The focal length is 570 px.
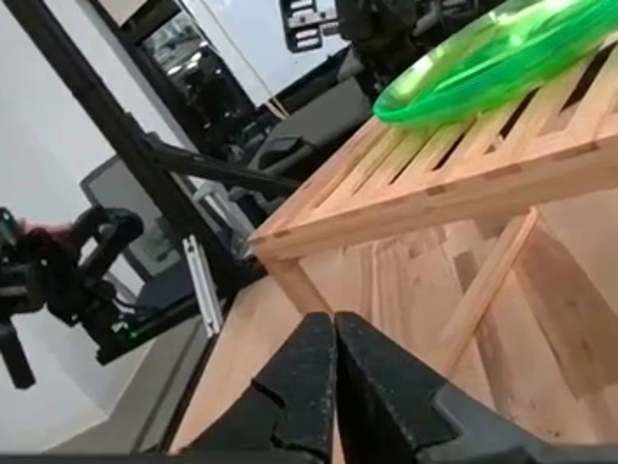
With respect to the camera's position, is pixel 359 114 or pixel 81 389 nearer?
pixel 359 114

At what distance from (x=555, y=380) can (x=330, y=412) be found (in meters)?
0.32

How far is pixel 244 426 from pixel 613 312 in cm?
36.6

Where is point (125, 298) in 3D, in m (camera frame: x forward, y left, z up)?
(0.969, 0.318, -0.115)

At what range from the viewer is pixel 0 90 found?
2979 mm

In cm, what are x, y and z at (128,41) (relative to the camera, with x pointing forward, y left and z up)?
(381.3, 122.4, 129.2)

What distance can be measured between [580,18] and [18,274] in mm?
824

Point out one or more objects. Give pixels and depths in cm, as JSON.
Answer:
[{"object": "shelf", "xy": [550, 130], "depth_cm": 21.5}]

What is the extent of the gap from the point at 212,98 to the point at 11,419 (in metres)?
2.29

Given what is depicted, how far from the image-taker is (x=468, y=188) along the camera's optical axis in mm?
223

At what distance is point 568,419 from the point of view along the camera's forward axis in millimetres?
318

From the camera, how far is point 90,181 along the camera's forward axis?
2738 millimetres

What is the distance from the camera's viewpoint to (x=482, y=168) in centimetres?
22.0

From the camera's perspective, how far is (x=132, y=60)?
12.503 ft

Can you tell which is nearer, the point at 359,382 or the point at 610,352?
the point at 359,382

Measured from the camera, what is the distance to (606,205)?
48.2 cm

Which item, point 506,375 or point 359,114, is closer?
point 506,375

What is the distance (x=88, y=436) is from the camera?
127.89 inches
